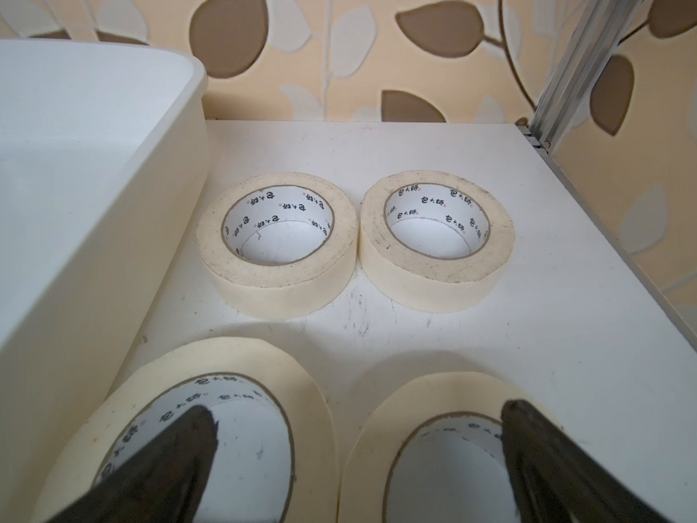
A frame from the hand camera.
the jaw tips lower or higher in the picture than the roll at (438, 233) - lower
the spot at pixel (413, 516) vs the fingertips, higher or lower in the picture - lower
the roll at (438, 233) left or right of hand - right
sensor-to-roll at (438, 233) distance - 27 cm
